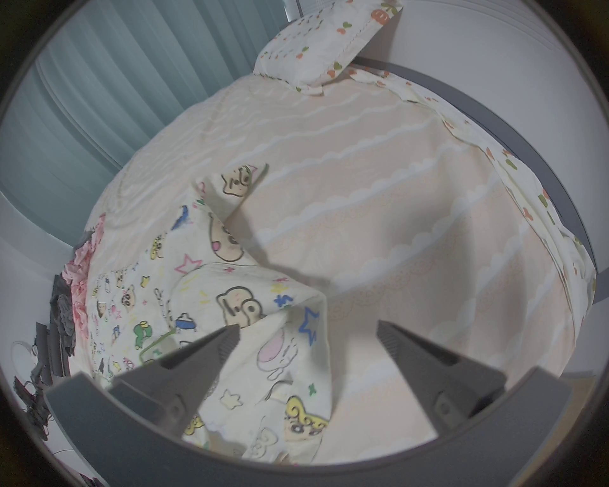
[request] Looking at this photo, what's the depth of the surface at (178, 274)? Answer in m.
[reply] 0.126
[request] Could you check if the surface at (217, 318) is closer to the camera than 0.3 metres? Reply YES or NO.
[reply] YES
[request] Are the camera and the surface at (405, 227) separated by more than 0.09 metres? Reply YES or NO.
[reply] YES
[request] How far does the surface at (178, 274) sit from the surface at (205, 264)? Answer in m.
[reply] 0.032
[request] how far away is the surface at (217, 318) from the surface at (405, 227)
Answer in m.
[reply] 0.181
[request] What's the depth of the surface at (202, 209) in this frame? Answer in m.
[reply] 0.133
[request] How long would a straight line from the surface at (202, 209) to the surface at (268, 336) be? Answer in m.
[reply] 0.122
